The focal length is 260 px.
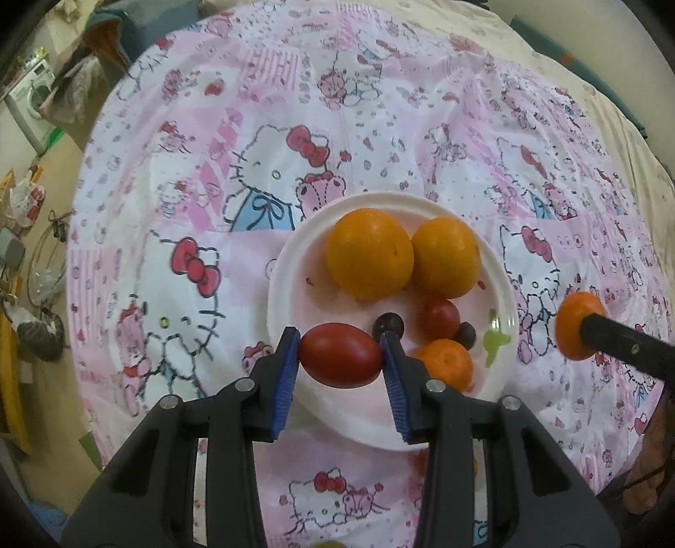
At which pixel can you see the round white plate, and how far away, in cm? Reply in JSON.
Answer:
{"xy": [290, 261], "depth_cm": 17.7}

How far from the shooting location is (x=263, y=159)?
22.2cm

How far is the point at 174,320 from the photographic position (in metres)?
0.146

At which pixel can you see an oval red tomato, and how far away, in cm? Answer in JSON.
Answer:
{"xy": [341, 355], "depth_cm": 10.3}

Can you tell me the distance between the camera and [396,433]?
0.140 meters

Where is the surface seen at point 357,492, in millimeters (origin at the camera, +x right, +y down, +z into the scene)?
(13, 161, 137)

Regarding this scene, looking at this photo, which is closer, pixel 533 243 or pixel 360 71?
pixel 533 243

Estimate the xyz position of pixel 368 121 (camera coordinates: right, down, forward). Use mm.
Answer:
(32, -163, 250)

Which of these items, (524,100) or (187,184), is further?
(524,100)

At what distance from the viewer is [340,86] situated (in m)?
0.285

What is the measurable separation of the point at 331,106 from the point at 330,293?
233 millimetres

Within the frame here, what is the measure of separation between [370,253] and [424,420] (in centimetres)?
10.6

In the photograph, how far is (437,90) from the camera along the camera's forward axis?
0.300 metres

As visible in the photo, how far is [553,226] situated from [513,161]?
0.343 feet

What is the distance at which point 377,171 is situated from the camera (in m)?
0.233

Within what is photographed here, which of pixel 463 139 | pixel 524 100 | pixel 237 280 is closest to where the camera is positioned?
pixel 237 280

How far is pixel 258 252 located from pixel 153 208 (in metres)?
0.098

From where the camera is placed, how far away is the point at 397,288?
0.171 metres

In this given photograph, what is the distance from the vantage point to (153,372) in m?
0.135
